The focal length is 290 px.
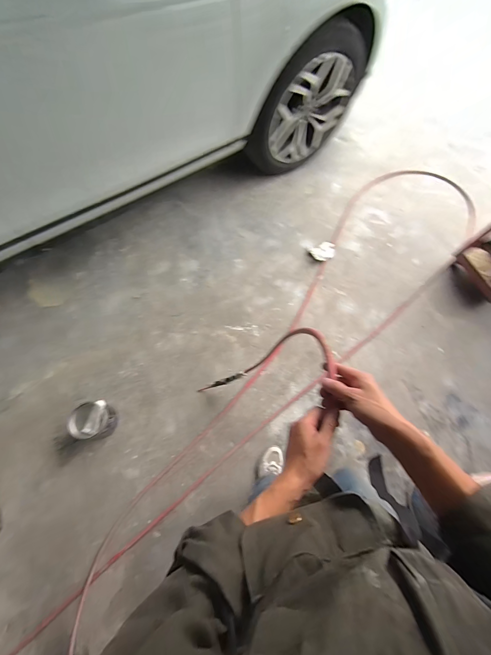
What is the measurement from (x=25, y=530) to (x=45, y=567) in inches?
6.96

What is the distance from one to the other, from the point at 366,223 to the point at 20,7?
5.510 feet

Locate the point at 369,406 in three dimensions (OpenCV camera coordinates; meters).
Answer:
(0.170, 0.108, 0.398)

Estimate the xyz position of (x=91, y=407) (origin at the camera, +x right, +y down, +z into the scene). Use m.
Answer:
(-0.652, 0.339, 1.223)

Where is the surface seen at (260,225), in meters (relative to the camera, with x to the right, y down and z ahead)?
(0.091, -0.608, 1.723)

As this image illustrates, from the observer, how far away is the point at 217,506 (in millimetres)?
1262

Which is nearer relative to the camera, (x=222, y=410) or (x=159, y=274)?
(x=222, y=410)

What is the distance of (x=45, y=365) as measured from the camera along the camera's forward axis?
1.526 m

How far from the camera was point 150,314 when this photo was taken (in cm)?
153.4

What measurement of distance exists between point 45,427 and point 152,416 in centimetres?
51.8

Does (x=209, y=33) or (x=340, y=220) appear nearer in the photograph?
(x=209, y=33)

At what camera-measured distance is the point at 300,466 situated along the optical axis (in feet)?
1.314

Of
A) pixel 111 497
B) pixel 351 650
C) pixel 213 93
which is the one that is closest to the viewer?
pixel 351 650

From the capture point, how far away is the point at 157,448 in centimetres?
137.5

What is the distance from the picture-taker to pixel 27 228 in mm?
1232

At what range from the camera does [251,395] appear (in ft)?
4.728

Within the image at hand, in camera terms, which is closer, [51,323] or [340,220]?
[51,323]

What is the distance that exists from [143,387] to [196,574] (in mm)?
1217

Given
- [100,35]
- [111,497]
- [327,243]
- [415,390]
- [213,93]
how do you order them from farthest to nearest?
[327,243] → [415,390] → [111,497] → [213,93] → [100,35]

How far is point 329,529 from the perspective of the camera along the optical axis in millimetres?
348

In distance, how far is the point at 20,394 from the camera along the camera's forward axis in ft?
4.775

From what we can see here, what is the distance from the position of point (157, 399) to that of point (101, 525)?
0.559m

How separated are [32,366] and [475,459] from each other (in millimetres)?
2259
